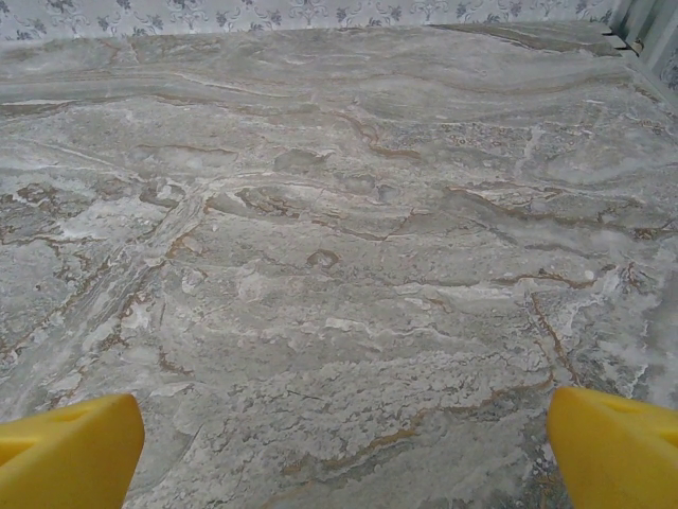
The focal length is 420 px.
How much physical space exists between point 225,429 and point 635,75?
359mm

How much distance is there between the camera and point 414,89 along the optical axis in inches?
11.73

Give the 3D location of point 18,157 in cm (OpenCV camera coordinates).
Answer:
(-20.5, -6.2, 26.0)

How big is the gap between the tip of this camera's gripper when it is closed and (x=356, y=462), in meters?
0.06

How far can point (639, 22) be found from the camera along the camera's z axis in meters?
0.38

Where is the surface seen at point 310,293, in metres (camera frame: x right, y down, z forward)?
(-0.013, 0.017, 0.188)

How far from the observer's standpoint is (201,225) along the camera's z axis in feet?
0.71

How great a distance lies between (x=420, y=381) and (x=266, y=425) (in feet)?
0.20

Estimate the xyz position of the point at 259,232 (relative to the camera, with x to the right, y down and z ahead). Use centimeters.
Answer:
(-4.2, -1.1, 21.3)

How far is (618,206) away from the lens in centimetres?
21.8

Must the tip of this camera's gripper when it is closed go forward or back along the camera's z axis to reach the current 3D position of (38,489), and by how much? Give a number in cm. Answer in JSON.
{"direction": "back", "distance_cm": 2.8}

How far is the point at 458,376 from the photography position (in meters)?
0.16

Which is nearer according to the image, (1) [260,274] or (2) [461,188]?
(1) [260,274]

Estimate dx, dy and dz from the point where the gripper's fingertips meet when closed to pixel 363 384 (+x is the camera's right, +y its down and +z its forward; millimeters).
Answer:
(8, 15, 67)

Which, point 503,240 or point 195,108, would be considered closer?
point 503,240

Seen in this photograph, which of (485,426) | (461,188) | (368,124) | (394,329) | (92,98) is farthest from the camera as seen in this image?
(92,98)

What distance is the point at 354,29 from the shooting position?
1.200 ft

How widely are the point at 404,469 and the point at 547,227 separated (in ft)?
0.46

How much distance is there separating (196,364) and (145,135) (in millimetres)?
176

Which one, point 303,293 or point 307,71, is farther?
point 307,71

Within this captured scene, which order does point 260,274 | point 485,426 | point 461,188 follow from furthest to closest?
1. point 461,188
2. point 260,274
3. point 485,426

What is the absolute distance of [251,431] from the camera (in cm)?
15.1

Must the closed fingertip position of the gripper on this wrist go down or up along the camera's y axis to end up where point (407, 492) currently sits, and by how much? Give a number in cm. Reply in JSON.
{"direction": "down", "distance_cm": 4.4}

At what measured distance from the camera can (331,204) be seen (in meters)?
0.23

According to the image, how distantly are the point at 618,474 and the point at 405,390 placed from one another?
90 mm

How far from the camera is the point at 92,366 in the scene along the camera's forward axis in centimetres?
16.9

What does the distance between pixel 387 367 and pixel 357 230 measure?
7.5cm
